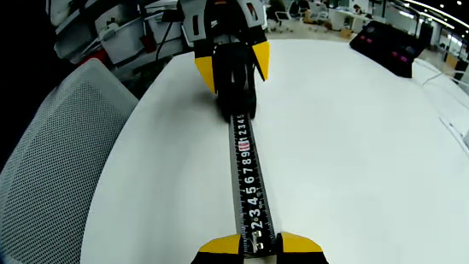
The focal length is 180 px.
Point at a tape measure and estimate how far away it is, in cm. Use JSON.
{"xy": [254, 218], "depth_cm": 12.5}
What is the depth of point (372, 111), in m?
0.22
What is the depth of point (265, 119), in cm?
21.6
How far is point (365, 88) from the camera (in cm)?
26.7
